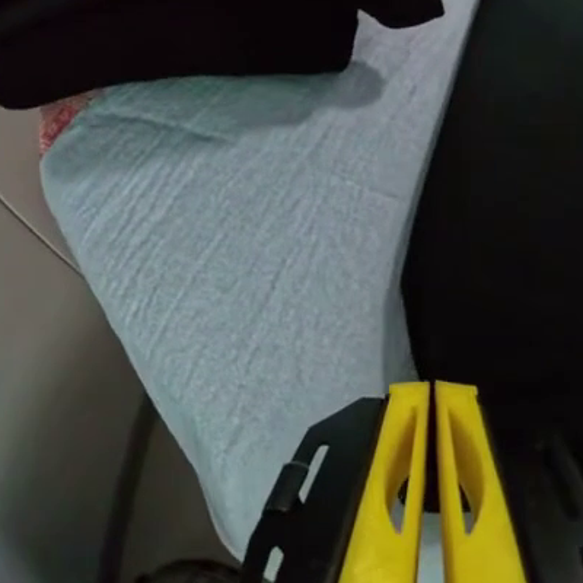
(1) So which is further, the spot at 370,59 or the spot at 484,166?
Solution: the spot at 370,59
(2) Give an estimate of the distance between the spot at 443,231 and the spot at 370,59.
Solution: about 6.8 inches
(3) Which is the more faraway one, the spot at 537,193 or the spot at 580,368?
Solution: the spot at 537,193
(4) Please estimate how far the spot at 484,166 lies from the spot at 537,193.
Solution: about 1.6 inches
(5) Estimate how far from the lens the spot at 528,149 is.
Solution: about 10.5 inches
